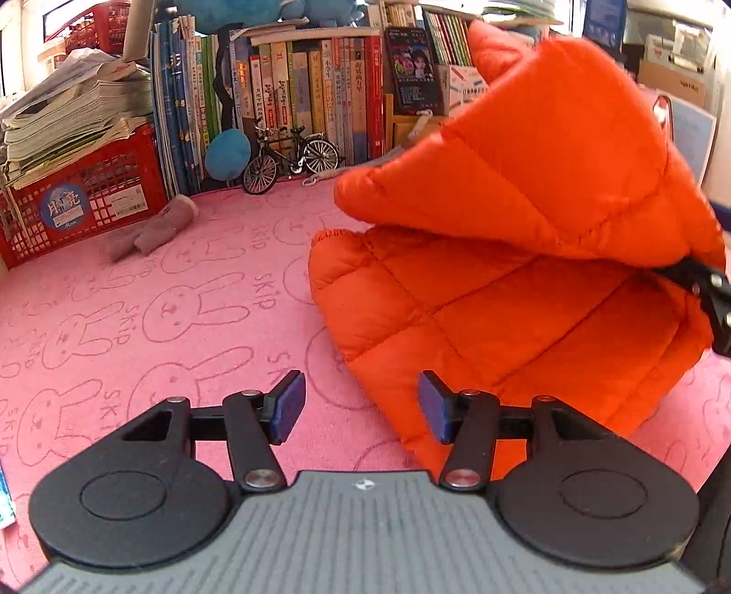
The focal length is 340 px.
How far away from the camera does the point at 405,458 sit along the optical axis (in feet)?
0.573

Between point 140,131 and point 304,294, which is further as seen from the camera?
point 140,131

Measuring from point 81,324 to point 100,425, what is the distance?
5.49 inches

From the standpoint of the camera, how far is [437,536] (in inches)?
1.61

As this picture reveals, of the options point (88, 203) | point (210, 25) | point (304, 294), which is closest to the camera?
point (304, 294)

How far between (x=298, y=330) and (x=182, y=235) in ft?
0.781

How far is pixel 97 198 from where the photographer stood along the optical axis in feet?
1.260

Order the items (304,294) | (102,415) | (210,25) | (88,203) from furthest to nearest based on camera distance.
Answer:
(88,203)
(210,25)
(304,294)
(102,415)

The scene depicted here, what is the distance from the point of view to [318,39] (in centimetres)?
41.6

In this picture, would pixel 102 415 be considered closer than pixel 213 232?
Yes

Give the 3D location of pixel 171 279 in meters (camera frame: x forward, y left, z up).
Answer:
(0.306, 0.195, 0.016)

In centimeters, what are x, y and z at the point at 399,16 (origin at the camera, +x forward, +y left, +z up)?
(43.9, -6.1, 48.1)

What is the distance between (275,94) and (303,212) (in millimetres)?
219

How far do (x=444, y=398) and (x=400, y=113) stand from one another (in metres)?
0.516

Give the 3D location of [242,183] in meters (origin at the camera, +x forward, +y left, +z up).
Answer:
(0.481, 0.187, 0.172)

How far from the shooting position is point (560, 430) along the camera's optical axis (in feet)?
0.253

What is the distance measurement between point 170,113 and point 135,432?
0.477 m

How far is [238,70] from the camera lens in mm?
398

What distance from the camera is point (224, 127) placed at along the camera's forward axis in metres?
0.423

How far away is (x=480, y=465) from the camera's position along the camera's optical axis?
61 mm

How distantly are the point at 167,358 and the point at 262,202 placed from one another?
28.1 centimetres

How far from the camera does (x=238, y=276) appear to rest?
0.309m
